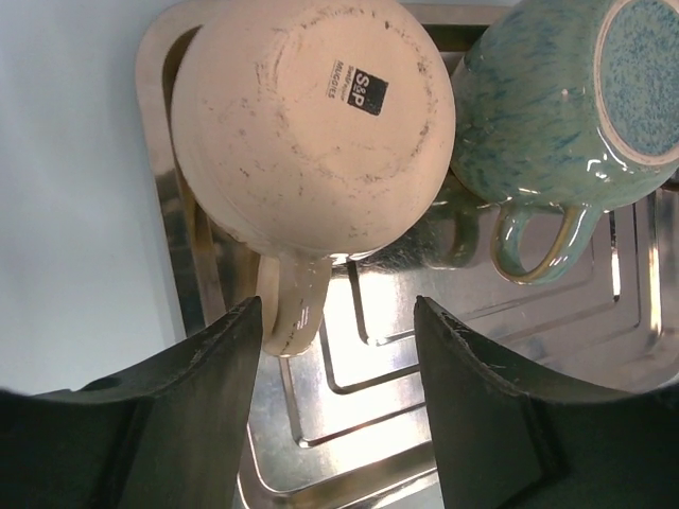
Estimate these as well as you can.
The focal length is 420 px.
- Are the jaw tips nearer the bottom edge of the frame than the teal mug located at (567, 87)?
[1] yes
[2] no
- 1
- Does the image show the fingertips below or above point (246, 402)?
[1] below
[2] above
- 2
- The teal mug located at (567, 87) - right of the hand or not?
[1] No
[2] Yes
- 2
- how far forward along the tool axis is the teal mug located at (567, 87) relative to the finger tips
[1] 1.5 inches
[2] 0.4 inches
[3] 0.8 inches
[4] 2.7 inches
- 4
